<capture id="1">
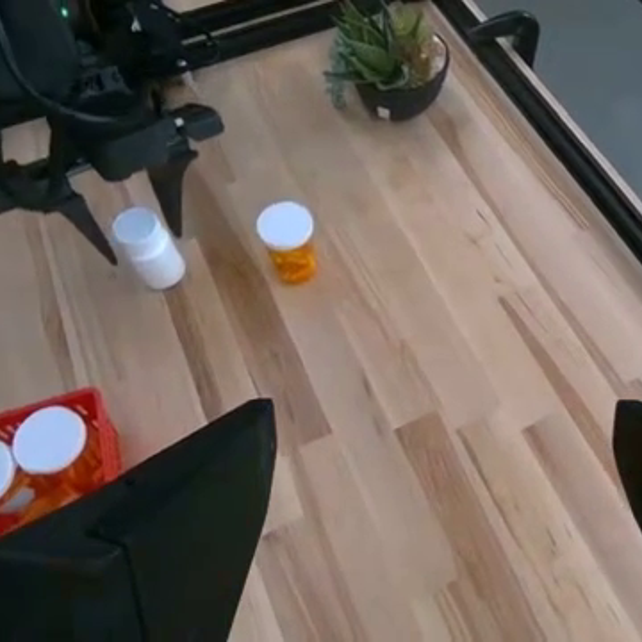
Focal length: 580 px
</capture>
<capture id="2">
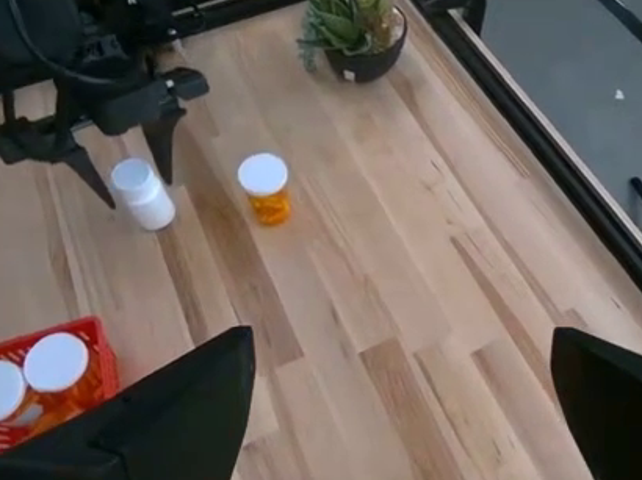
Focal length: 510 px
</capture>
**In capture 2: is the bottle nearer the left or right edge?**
left

